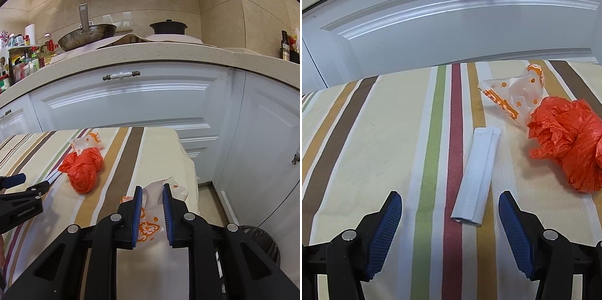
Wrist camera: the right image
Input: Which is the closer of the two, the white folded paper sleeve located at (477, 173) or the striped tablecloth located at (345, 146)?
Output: The white folded paper sleeve is in front.
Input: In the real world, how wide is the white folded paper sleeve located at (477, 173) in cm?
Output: Something like 2.0 centimeters.
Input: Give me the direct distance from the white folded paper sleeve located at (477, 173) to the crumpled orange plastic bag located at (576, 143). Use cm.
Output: Somewhere around 7.3 centimeters.
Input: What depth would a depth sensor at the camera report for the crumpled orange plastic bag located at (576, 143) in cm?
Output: I'd say 11.4 centimeters.
